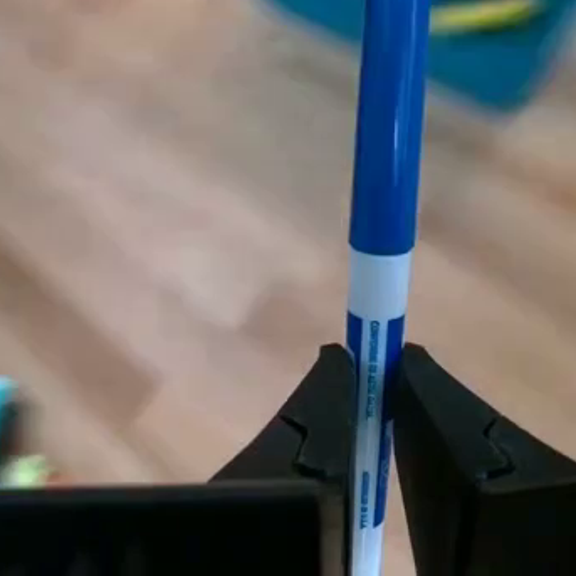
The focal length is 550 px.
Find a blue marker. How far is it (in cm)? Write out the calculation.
Pixel: (393, 120)
Opposite edges: (350, 270), (409, 274)
Size in the image = √((409 - 350)² + (274 - 270)²) = 59 px
Real size ≈ 1.0 cm
Depth = focal length · real size / size in the image = 550 · 1.0 / 59 = 9.3 cm
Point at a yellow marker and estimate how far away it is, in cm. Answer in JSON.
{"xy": [502, 12], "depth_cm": 26.5}
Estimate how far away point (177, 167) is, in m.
0.312
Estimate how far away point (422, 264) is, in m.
0.263
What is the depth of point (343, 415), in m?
0.075
